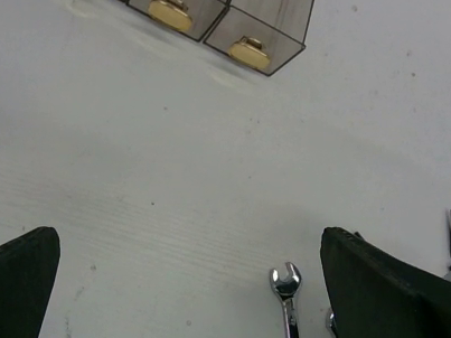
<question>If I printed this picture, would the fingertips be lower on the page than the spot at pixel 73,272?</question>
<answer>No</answer>
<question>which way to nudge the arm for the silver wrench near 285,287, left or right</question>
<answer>Right</answer>
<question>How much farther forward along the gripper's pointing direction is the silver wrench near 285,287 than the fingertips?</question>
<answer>Around 0.101 metres</answer>
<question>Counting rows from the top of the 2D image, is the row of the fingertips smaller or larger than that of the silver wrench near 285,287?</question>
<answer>Smaller</answer>
